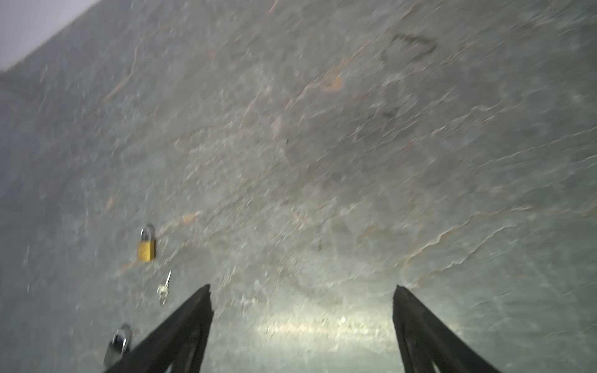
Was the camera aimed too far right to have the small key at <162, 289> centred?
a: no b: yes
b: yes

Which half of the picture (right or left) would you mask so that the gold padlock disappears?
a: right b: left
b: left

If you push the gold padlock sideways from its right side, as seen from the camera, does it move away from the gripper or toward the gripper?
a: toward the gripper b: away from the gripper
b: away from the gripper

